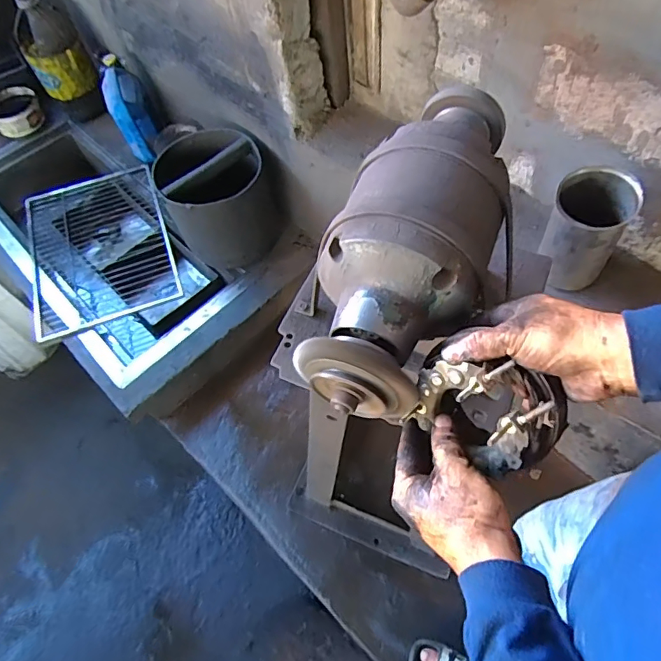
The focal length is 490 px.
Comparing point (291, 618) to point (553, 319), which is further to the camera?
point (291, 618)

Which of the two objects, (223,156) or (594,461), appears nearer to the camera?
(594,461)

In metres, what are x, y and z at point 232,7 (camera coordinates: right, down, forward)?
(-0.212, -0.694, 1.058)

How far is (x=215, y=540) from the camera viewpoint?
6.550 feet

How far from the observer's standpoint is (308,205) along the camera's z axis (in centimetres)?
140.0

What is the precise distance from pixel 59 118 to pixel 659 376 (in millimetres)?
2247

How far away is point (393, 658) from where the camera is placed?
3.589 feet

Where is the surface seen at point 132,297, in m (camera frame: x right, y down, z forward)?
(-0.669, -0.113, 1.663)

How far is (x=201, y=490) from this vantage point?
6.839 feet

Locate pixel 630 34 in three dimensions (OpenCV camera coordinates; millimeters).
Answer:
(434, -429, 712)

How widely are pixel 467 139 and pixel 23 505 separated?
2.35m

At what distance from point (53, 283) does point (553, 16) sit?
146.7cm

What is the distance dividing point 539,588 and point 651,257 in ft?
2.63

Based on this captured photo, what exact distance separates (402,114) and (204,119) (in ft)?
2.38

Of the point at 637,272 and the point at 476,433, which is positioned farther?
the point at 637,272

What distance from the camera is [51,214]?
5.587 ft

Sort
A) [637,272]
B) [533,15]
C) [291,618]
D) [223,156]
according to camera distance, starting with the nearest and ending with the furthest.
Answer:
[533,15] → [637,272] → [223,156] → [291,618]

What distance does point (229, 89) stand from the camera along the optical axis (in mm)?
1300

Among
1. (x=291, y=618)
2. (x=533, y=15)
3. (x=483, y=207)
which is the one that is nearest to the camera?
(x=483, y=207)

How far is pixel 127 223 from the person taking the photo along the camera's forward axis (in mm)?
1810

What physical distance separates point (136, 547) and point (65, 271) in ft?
3.70

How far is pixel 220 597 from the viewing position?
1894 millimetres

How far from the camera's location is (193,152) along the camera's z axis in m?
1.39
